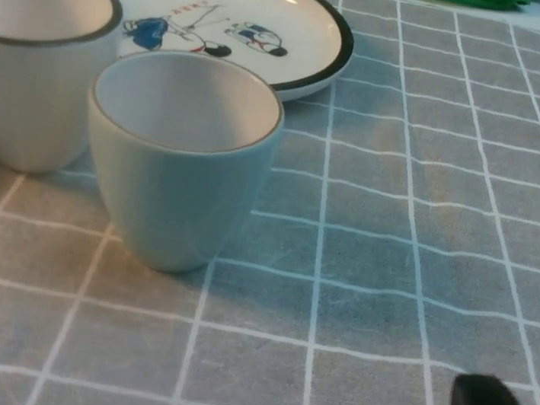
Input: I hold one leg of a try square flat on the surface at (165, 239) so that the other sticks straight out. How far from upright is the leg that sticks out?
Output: 80 deg
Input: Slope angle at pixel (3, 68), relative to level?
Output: 82 deg
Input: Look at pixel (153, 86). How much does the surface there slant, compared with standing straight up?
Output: 13 deg
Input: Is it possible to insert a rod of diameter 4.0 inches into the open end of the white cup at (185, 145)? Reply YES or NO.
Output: NO
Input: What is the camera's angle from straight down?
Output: 51 deg
